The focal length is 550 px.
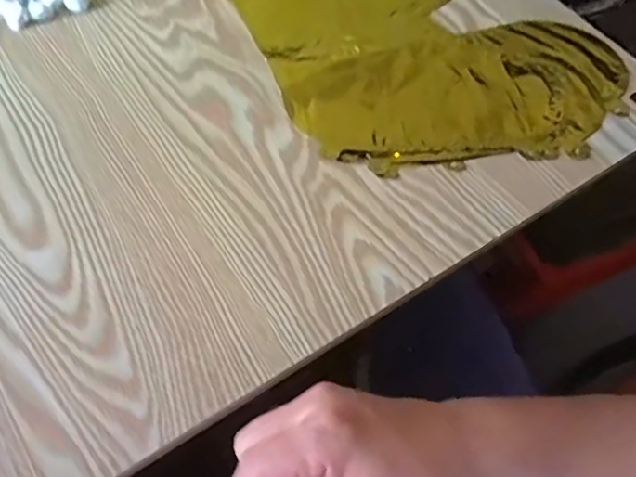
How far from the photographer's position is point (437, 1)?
1.741ft

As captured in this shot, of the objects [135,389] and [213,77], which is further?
[213,77]

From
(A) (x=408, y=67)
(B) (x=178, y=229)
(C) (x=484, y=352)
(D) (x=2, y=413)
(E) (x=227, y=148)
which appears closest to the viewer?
(D) (x=2, y=413)

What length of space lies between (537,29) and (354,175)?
0.795 ft

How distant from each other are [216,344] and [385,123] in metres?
0.220

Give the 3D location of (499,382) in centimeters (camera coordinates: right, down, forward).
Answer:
(20.0, 16.3, 63.2)

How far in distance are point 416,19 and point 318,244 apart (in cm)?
25.5

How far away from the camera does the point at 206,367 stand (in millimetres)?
334

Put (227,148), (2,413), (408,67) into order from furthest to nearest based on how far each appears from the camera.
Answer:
(408,67), (227,148), (2,413)

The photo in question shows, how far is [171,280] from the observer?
0.362 meters

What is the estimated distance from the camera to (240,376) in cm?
33.3

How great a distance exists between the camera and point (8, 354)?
328 millimetres

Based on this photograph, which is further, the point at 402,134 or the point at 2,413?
the point at 402,134

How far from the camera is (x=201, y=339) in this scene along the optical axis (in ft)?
1.125

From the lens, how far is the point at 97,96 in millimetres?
440

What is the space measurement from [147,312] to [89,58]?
0.241 m

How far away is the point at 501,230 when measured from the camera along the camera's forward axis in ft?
1.327

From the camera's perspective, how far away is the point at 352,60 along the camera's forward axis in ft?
1.537

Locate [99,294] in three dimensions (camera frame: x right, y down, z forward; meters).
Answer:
(-0.144, 0.037, 0.353)

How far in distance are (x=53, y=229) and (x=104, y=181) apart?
51 millimetres

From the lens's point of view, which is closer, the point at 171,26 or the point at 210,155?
the point at 210,155

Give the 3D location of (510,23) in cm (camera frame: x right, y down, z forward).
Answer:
(17.2, -19.4, 52.4)

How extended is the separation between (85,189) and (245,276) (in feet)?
0.451
